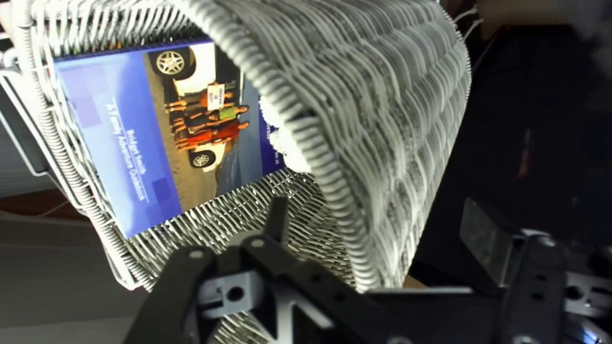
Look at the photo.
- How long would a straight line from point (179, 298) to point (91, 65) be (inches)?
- 8.1 inches
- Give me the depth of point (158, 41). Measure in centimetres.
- 26.5 centimetres
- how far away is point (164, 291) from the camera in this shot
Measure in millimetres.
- 92 millimetres
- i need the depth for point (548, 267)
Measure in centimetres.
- 9.7 centimetres
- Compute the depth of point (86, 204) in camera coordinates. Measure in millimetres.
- 291 millimetres
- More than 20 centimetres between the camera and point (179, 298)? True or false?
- false
